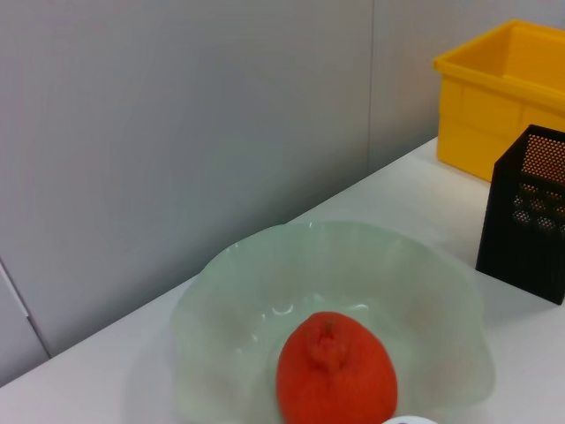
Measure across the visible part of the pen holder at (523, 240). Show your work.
Physical span ≈ 12.1 cm
Opposite edges: (520, 136), (520, 287)
Span in the image = 287 − 136 = 151 px
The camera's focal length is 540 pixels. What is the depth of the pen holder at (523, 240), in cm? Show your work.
Depth = focal length × physical span / span in the image = 540 × 12.1 / 151 = 43.3 cm
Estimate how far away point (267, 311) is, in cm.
43.3
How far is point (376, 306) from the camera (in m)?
0.433
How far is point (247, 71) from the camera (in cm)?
46.5
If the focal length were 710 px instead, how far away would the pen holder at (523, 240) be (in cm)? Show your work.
Depth = focal length × physical span / span in the image = 710 × 12.1 / 151 = 56.9 cm
